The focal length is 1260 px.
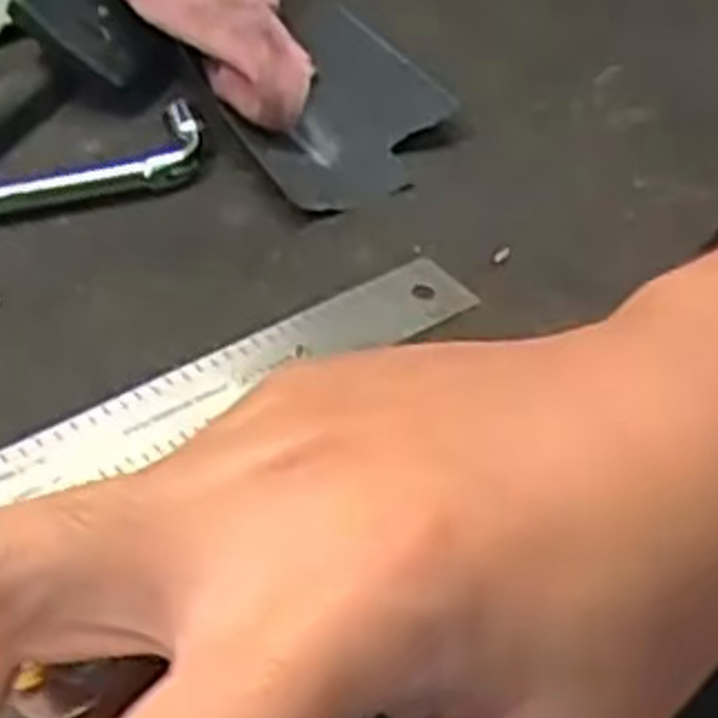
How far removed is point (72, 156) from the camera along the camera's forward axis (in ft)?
1.50

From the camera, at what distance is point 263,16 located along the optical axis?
1.554 ft

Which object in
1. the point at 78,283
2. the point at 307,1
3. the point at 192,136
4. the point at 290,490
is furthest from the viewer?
the point at 307,1

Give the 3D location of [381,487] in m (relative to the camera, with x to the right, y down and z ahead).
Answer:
(0.004, 0.021, 0.200)

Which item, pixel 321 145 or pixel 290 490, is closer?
pixel 290 490

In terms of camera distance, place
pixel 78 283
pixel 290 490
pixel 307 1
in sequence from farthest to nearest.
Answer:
pixel 307 1
pixel 78 283
pixel 290 490

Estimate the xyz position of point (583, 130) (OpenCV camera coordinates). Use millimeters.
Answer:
(85, -87, 480)

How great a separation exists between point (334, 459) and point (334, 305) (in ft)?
0.63

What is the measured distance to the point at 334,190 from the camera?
0.44 metres

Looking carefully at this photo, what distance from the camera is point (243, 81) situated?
44.3 centimetres

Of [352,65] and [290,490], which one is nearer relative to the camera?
[290,490]

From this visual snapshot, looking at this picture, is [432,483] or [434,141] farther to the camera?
[434,141]

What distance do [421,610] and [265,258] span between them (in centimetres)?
24.8

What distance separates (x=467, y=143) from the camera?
0.46 metres

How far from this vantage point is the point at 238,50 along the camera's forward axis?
442 millimetres

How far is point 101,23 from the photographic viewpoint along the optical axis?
465mm

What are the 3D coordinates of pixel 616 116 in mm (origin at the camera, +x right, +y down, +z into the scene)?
(99, -93, 483)

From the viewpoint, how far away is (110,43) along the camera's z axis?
1.517ft

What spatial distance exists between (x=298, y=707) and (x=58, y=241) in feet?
0.89

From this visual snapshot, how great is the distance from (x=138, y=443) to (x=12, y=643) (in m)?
0.15

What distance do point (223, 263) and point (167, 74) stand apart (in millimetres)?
91

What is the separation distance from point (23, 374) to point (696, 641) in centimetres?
22.5

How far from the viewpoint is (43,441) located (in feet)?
1.15
